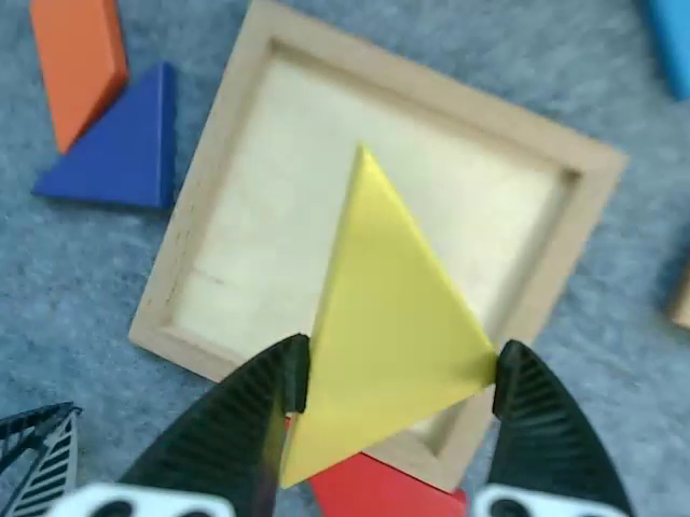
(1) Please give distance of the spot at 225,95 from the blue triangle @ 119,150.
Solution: 3.9 cm
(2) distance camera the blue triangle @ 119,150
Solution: 15.7 cm
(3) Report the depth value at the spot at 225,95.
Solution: 15.3 cm
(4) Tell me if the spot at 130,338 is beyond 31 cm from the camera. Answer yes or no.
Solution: no
